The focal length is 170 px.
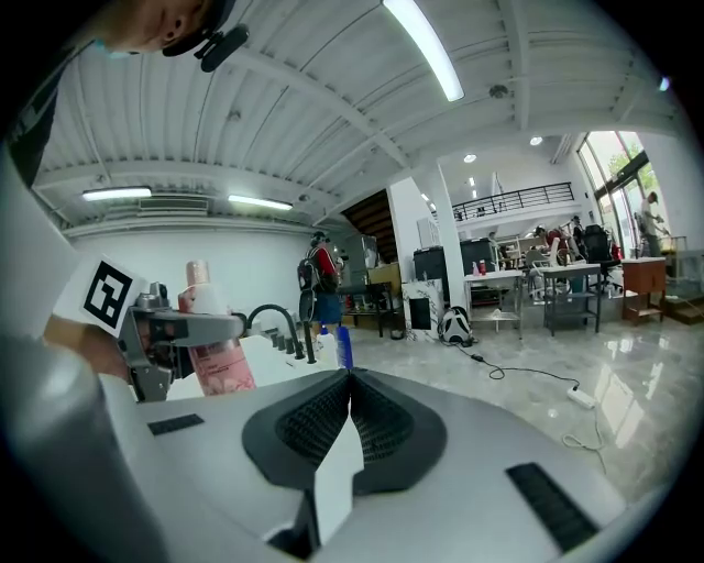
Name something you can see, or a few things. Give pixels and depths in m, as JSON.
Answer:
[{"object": "held bottle", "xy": [215, 346], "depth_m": 0.137}]

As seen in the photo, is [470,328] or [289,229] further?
[289,229]

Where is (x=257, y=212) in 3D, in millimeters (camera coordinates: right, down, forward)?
(-2179, -1579, 3339)

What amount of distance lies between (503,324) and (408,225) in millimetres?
2440

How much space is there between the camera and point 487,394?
851 millimetres

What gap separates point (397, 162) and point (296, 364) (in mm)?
3086

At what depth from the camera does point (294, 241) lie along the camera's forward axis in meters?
4.175

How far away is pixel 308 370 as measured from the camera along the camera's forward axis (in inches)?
24.94

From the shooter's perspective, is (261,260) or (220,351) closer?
(220,351)

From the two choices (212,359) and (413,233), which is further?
(413,233)

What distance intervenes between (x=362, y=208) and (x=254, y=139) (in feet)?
8.701

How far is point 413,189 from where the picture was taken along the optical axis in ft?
12.521

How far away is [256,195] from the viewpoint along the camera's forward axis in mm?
2621

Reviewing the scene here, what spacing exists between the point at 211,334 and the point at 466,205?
9.105 meters

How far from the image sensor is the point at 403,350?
194.1 centimetres

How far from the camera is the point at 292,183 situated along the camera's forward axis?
2563 mm

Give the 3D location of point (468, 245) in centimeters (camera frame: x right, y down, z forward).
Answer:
(170.9, -53.7, 216.3)

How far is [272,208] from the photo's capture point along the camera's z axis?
3285 millimetres
